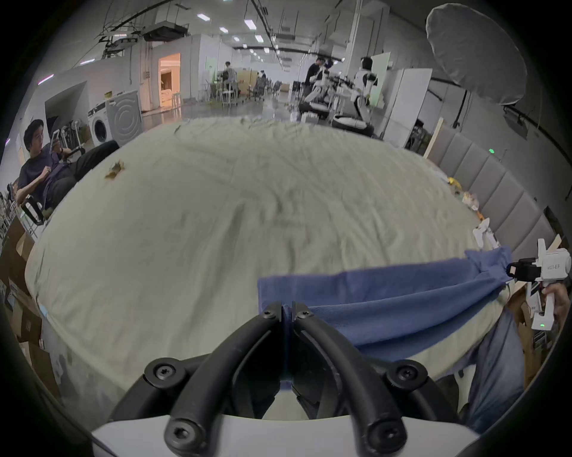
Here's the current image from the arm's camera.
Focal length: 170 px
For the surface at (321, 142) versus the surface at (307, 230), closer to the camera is the surface at (307, 230).
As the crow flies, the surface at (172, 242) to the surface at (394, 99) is 4075 millimetres.
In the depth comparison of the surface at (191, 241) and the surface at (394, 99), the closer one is the surface at (191, 241).
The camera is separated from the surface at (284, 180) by 373 millimetres.
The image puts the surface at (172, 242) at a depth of 222 millimetres.
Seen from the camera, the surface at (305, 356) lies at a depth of 71 millimetres.
